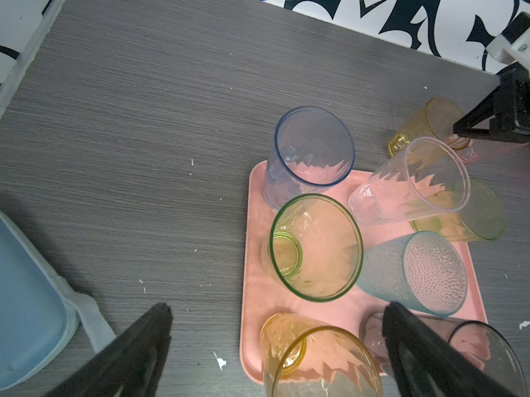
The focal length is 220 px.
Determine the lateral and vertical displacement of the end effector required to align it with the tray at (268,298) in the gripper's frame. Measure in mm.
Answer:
Left 7 millimetres, down 164 millimetres
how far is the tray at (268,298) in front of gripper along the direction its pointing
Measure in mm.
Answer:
About 141 millimetres
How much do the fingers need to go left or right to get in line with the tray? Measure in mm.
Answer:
Left 7 millimetres
